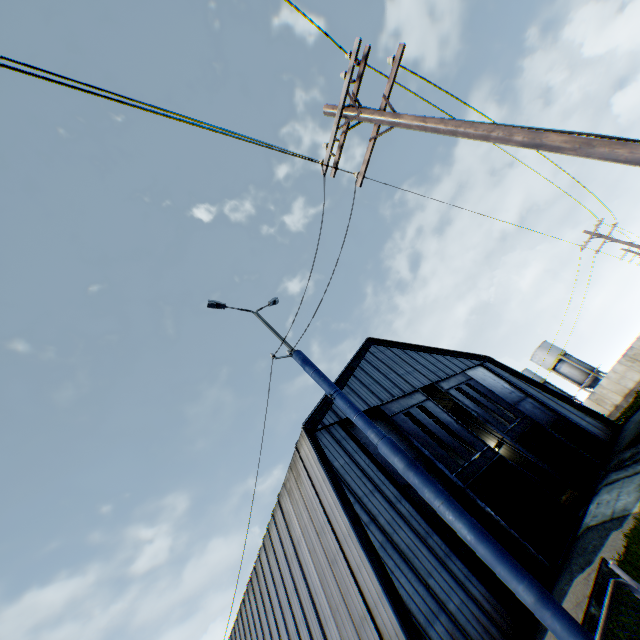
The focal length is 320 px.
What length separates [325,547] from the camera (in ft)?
46.3

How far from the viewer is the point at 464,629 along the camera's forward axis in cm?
1074

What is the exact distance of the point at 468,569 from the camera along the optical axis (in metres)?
12.6

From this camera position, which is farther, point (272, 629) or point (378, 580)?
point (272, 629)

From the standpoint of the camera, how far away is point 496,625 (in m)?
11.1

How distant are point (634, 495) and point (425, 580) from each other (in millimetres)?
10901

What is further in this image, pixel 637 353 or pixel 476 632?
pixel 637 353

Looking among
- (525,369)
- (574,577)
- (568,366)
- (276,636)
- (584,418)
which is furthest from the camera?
(525,369)

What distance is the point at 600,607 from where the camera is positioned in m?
9.13

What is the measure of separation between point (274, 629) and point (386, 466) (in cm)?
1218

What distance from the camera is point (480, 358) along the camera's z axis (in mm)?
31281

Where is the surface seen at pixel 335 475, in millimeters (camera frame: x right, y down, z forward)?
(706, 7080, 14570)

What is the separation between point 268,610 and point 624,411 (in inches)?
1686

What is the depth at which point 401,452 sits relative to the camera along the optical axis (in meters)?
5.17

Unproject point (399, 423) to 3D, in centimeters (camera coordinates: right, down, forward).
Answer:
(471, 614, 1897)

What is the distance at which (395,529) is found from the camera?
13.2 metres

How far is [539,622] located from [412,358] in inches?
694

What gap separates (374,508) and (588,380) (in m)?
51.0

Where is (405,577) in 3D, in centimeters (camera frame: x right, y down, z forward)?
(312, 939, 1166)

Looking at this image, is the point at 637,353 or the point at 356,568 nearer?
the point at 356,568

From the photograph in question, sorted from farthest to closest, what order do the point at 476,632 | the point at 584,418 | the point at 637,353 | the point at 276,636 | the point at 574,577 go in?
the point at 637,353 → the point at 584,418 → the point at 276,636 → the point at 574,577 → the point at 476,632

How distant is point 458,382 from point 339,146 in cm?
2314

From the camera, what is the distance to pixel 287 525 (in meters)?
17.5
